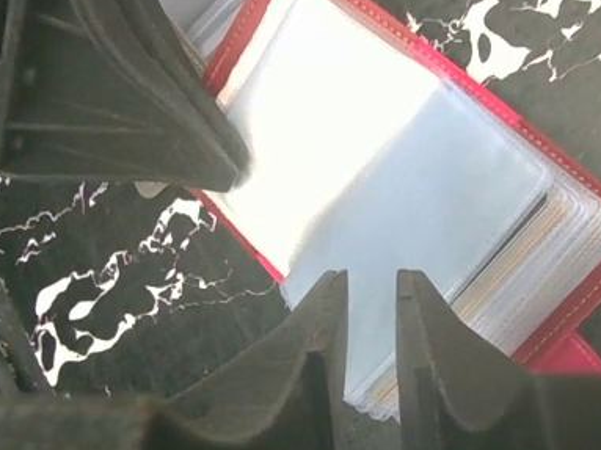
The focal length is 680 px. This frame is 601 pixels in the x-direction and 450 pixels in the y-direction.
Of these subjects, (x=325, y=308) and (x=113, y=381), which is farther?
(x=113, y=381)

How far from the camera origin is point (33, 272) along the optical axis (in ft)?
1.069

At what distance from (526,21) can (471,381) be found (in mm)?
171

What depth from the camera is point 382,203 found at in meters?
0.223

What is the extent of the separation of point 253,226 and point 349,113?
2.30 inches

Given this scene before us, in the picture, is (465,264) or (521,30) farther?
(521,30)

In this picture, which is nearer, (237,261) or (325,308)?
(325,308)

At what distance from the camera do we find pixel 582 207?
189mm

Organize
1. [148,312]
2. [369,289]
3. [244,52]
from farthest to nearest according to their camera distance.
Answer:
[148,312] → [244,52] → [369,289]

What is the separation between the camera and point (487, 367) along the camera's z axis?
0.086 m

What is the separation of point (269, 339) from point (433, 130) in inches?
5.16

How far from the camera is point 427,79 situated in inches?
8.69

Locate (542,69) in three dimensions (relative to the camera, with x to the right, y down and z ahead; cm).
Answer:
(8.0, -5.1, 21.6)

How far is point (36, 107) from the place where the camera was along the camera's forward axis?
21.1cm

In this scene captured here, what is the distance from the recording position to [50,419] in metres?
0.035

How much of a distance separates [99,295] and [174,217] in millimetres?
53

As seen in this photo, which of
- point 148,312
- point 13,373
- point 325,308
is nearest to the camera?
point 325,308

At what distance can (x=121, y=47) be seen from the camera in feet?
0.646

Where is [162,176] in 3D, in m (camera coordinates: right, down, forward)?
(-0.047, -0.017, 0.243)

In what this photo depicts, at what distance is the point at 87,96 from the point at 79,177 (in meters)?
0.033

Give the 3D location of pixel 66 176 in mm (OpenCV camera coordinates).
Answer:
(-76, -16, 233)

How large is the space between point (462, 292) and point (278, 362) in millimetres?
114

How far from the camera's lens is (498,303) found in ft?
0.655
